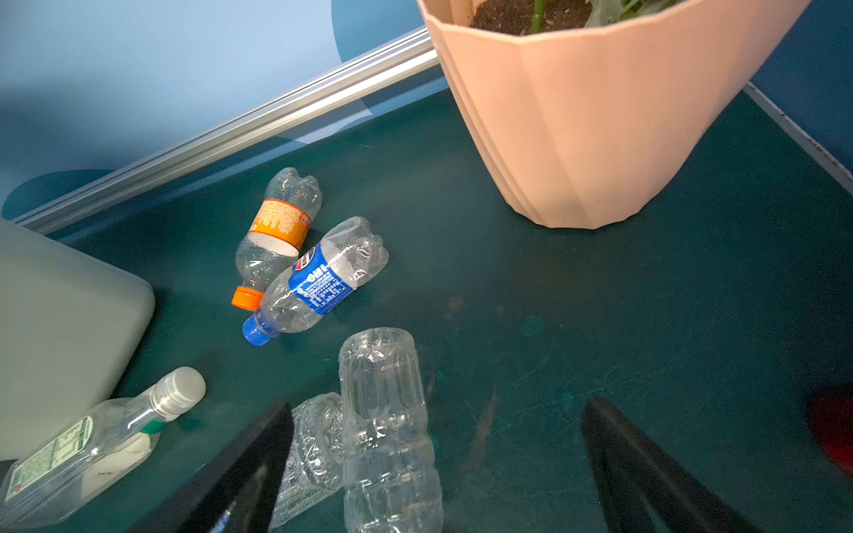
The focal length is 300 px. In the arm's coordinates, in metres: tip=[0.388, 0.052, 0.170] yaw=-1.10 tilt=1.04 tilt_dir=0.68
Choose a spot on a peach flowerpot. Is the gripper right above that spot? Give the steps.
Peach flowerpot: pixel (591, 109)
Spot straight below the gripper: (495, 426)
Error right in the image ≈ 0.078 m
Error up in the image ≈ 0.116 m
Image right, in the arm's axes = (cos(yaw), sin(yaw)) = (cos(-1.10), sin(-1.10)) = (0.454, -0.891)
Image up, in the arm's axes = (-sin(yaw), cos(yaw)) = (0.891, 0.454)
Move = error right * image right + error up * image up = 0.078 * (0.454, -0.891) + 0.116 * (0.891, 0.454) = (0.139, -0.017) m
New position = tip + move = (0.388, 0.052) + (0.139, -0.017) = (0.527, 0.035) m
Distance to move = sqrt(0.139^2 + (-0.017)^2) = 0.140 m
Lined up (within 0.02 m)? 0.140 >= 0.02, so no
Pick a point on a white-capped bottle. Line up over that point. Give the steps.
White-capped bottle: pixel (93, 458)
Spot straight below the gripper: (495, 426)
Error right in the image ≈ -0.366 m
Error up in the image ≈ -0.019 m
Image right, in the arm's axes = (cos(yaw), sin(yaw)) = (cos(-1.10), sin(-1.10)) = (0.454, -0.891)
Image up, in the arm's axes = (-sin(yaw), cos(yaw)) = (0.891, 0.454)
Move = error right * image right + error up * image up = -0.366 * (0.454, -0.891) + (-0.019) * (0.891, 0.454) = (-0.183, 0.317) m
New position = tip + move = (0.388, 0.052) + (-0.183, 0.317) = (0.205, 0.369) m
Distance to move = sqrt((-0.183)^2 + 0.317^2) = 0.366 m
Lined up before moving (within 0.02 m)? 0.366 >= 0.02, so no
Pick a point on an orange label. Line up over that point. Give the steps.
Orange label: pixel (282, 220)
Spot straight below the gripper: (495, 426)
Error right in the image ≈ -0.206 m
Error up in the image ≈ 0.189 m
Image right, in the arm's axes = (cos(yaw), sin(yaw)) = (cos(-1.10), sin(-1.10)) = (0.454, -0.891)
Image up, in the arm's axes = (-sin(yaw), cos(yaw)) = (0.891, 0.454)
Move = error right * image right + error up * image up = -0.206 * (0.454, -0.891) + 0.189 * (0.891, 0.454) = (0.075, 0.269) m
New position = tip + move = (0.388, 0.052) + (0.075, 0.269) = (0.463, 0.321) m
Distance to move = sqrt(0.075^2 + 0.269^2) = 0.279 m
Lined up before moving (within 0.02 m)? 0.279 >= 0.02, so no
